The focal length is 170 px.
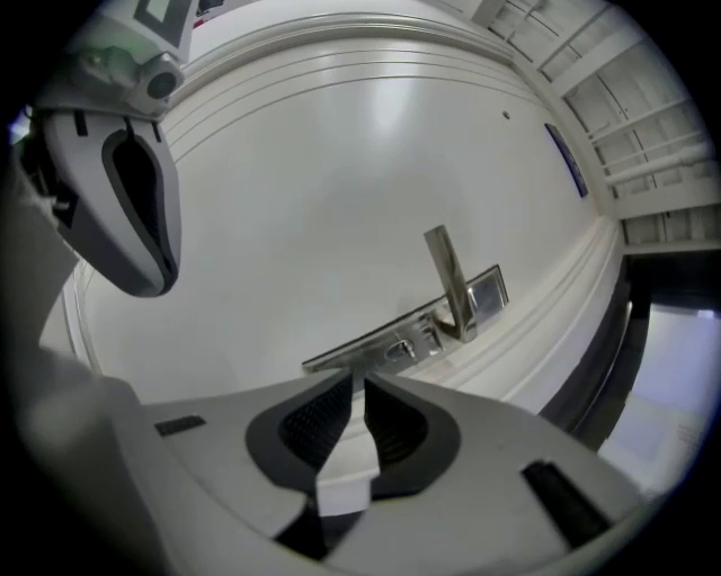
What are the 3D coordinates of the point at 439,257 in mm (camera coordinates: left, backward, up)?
(-77, -154, 27)

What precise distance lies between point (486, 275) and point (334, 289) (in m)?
0.225

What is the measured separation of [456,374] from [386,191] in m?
0.264

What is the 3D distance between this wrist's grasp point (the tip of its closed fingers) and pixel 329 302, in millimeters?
114

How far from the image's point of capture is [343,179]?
0.207 meters

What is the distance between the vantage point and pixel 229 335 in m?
0.200

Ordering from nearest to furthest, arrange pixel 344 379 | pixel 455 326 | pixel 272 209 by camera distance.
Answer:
1. pixel 344 379
2. pixel 455 326
3. pixel 272 209

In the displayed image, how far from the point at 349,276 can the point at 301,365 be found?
0.137 meters

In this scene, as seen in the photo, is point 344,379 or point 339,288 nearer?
point 344,379

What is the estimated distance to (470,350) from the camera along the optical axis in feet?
0.679

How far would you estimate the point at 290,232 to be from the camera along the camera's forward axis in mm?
204

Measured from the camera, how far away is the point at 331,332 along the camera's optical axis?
0.698 feet

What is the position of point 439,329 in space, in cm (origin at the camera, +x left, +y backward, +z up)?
(-10.4, -20.7, -5.7)

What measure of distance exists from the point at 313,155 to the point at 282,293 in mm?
197

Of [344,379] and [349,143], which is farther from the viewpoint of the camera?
[349,143]

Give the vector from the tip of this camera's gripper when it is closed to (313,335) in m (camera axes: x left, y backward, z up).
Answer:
(0.053, -0.104, -0.012)

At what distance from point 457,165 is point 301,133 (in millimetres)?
251

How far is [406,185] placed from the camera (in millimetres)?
214

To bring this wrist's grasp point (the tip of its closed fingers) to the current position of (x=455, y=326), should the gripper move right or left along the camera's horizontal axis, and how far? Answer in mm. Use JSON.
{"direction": "right", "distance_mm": 114}

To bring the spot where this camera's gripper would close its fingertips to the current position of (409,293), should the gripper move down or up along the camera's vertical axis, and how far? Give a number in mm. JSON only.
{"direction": "up", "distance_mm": 43}

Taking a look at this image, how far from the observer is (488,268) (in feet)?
0.749

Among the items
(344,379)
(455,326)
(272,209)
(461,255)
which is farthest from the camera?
(461,255)

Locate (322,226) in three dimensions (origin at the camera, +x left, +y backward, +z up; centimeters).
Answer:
(4.8, -20.7, 7.5)

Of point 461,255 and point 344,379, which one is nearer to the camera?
point 344,379

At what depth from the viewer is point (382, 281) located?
0.216m

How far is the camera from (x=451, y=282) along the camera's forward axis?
0.511 ft

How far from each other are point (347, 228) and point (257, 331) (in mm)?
181
